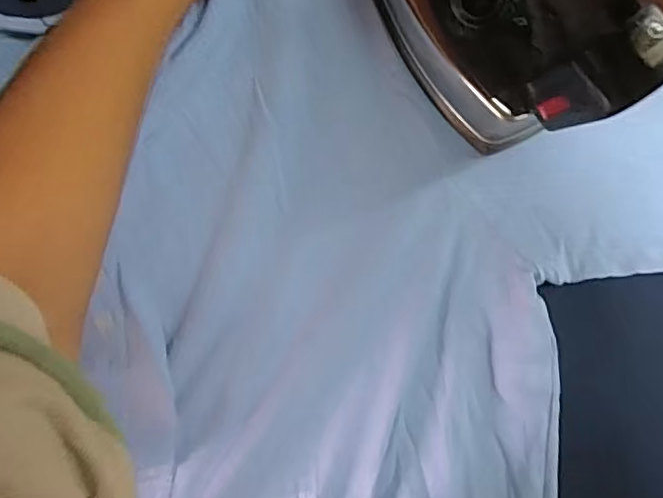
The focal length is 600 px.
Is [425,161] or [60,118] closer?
[60,118]

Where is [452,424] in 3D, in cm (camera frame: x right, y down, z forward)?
(7.3, 10.4, 37.0)

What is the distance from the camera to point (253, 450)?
0.37m

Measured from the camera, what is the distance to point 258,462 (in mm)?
374

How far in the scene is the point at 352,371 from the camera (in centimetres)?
37.1

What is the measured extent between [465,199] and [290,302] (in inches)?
4.92

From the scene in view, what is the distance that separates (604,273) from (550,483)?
130 mm

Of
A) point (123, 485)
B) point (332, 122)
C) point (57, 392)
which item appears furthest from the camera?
point (332, 122)

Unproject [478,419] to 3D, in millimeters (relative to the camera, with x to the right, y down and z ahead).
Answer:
(89, 102, 375)

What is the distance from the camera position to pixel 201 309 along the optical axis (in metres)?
0.37

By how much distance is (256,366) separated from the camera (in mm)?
372

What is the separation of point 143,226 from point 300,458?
0.17m

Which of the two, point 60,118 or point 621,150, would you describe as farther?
point 621,150

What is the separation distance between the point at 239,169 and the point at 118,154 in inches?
4.77

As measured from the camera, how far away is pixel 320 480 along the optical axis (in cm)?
37.2

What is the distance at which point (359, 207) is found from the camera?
0.37 meters

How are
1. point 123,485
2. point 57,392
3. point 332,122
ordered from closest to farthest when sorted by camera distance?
point 57,392
point 123,485
point 332,122

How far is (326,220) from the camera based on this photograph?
0.38 m

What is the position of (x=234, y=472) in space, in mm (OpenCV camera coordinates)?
(-57, 130, 375)

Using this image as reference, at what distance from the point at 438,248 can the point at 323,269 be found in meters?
0.07

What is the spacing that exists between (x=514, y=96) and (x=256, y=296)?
0.19 m

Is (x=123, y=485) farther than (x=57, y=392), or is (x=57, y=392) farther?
(x=123, y=485)

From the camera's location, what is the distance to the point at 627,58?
9.92 inches
